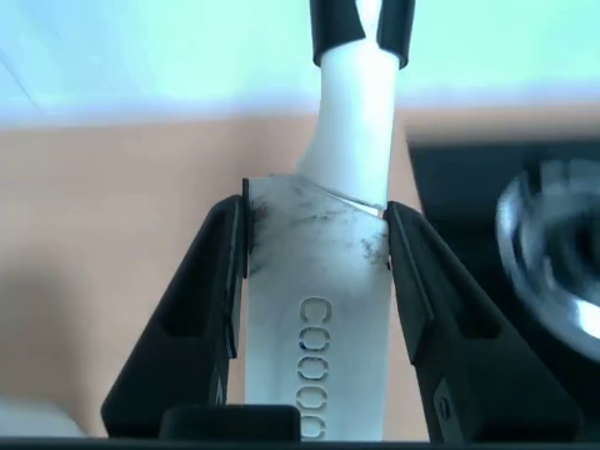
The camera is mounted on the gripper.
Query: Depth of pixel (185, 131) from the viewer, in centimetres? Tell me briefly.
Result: The z-distance from the camera to pixel (185, 131) is 53.3 centimetres.
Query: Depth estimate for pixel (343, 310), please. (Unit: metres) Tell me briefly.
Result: Pixel (343, 310) is at a depth of 0.127 metres.
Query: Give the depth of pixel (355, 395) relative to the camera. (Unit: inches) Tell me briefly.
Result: From the lens, pixel (355, 395) is about 5.1 inches away.
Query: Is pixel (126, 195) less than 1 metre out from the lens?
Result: yes
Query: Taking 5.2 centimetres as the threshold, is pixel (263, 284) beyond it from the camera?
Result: yes
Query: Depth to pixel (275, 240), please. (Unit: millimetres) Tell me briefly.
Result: Seen from the camera, pixel (275, 240) lies at a depth of 126 millimetres.
